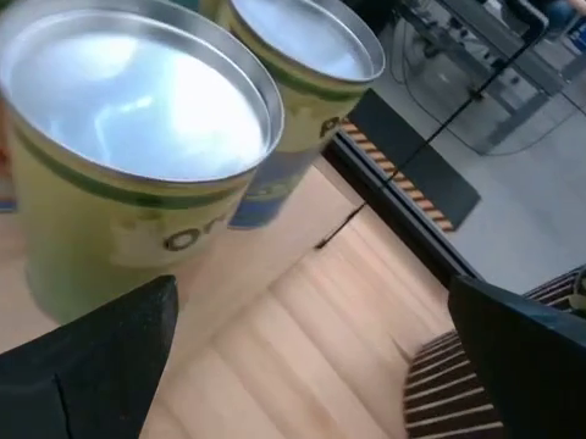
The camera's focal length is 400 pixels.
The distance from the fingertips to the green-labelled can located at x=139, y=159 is 58 millimeters.
